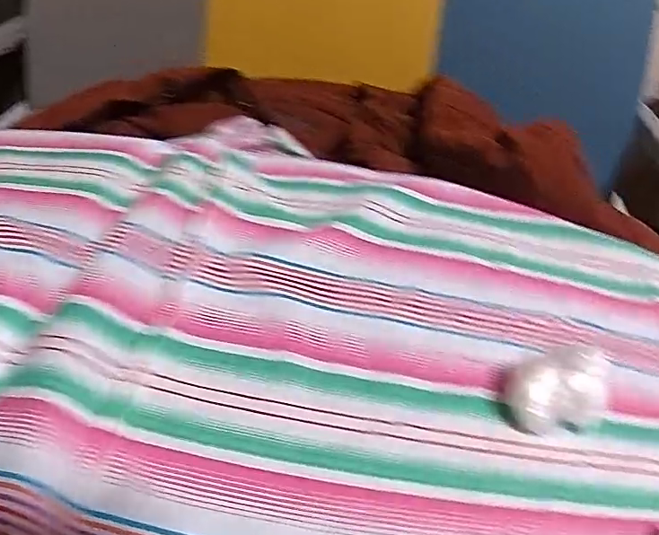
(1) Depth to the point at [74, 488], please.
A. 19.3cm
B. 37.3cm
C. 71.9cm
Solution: A
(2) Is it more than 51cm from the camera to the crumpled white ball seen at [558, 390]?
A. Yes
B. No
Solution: B
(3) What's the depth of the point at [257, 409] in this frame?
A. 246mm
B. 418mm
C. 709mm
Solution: A
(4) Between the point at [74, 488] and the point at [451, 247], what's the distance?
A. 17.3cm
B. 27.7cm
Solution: B
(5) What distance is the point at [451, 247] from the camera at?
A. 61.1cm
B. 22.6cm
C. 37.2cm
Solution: C
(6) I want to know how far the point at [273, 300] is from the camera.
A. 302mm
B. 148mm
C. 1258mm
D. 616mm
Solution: A
